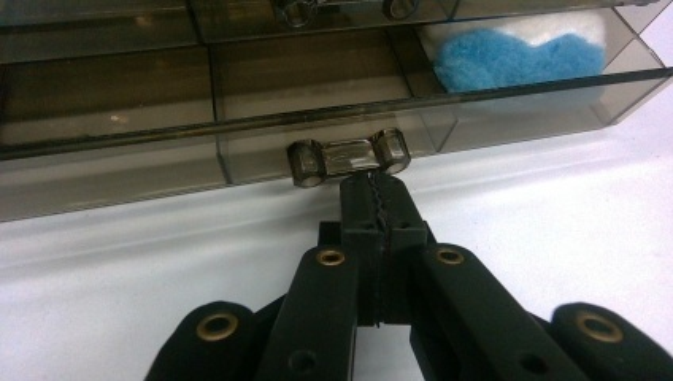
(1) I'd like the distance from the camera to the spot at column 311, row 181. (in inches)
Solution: 3.6 inches
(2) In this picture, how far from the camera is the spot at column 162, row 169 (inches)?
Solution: 3.5 inches
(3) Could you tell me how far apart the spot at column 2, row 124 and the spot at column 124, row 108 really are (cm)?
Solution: 3.9 centimeters
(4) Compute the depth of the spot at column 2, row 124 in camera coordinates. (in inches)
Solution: 4.6 inches
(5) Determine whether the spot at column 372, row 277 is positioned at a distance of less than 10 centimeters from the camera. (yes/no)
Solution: Yes
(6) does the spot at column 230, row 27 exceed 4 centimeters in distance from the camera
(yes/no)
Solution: Yes
